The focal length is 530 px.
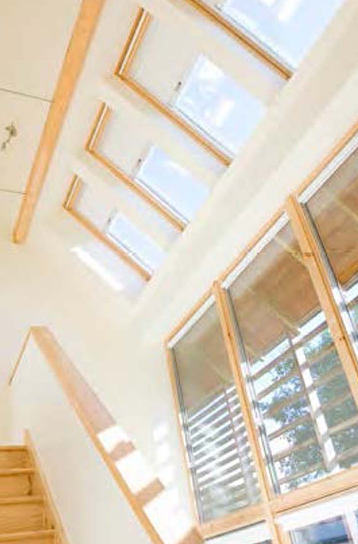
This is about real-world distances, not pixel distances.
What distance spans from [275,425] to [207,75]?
2305 mm

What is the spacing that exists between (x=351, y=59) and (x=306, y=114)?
395 millimetres

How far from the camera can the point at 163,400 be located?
189 inches

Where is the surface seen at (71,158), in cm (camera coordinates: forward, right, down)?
(449, -91, -96)

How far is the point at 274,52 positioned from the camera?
121 inches

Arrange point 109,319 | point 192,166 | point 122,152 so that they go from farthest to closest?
point 109,319, point 122,152, point 192,166

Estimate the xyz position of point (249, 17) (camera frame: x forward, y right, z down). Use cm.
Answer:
(310, 41, -149)

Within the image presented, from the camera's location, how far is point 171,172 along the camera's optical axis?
4153mm

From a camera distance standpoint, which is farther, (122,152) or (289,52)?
(122,152)

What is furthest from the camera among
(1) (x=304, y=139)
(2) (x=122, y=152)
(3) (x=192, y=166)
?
(2) (x=122, y=152)

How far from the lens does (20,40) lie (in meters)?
3.77

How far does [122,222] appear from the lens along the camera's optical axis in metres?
4.95

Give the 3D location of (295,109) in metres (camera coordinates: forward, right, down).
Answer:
(2.92, 0.64, -0.89)

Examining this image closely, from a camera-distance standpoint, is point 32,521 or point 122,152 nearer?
point 32,521

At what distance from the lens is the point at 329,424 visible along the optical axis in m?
2.95

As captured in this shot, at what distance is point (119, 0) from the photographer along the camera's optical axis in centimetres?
328

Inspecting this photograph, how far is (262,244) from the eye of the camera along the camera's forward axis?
376cm

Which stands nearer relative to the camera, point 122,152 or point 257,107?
point 257,107

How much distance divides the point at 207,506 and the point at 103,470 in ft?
8.89

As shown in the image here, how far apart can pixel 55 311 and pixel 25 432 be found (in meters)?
1.97

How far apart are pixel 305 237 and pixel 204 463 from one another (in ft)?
6.84

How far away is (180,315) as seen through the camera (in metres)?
4.70

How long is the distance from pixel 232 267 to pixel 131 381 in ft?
5.62
